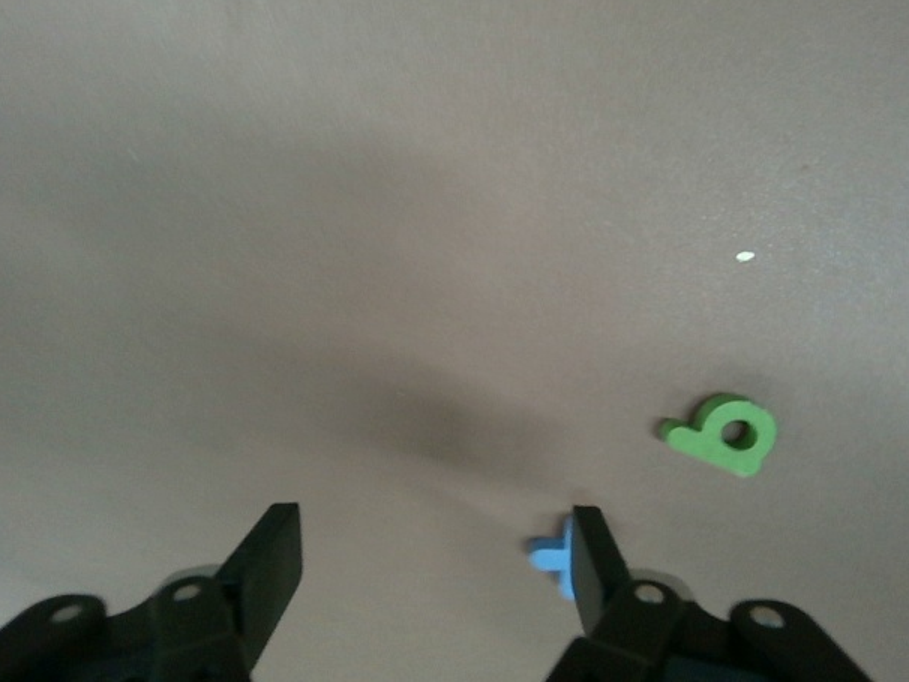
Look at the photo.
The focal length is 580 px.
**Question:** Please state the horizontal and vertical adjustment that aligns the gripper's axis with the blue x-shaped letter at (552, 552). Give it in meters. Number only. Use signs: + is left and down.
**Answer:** (-0.038, +0.017)

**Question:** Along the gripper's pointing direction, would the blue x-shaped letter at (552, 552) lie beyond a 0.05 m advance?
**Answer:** no

